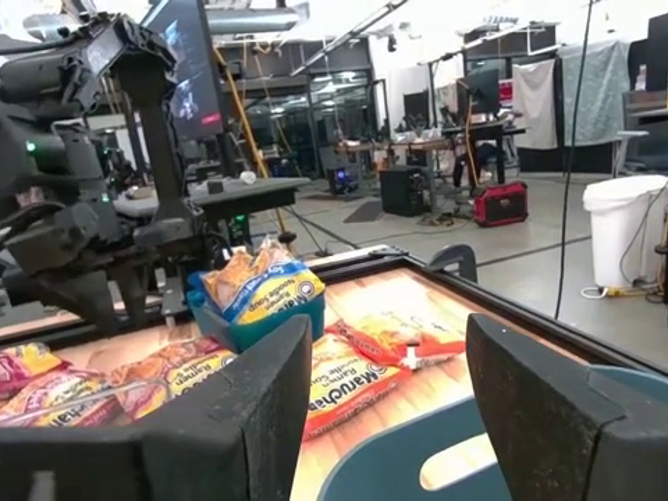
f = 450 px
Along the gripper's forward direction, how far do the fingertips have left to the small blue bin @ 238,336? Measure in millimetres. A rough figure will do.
349 mm

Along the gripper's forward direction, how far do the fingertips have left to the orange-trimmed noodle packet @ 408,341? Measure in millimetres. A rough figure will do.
319 mm

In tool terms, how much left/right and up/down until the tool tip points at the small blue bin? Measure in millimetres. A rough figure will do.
141 mm to the left and 212 mm down

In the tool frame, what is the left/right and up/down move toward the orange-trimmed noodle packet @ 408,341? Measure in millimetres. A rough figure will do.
48 mm to the right and 200 mm down

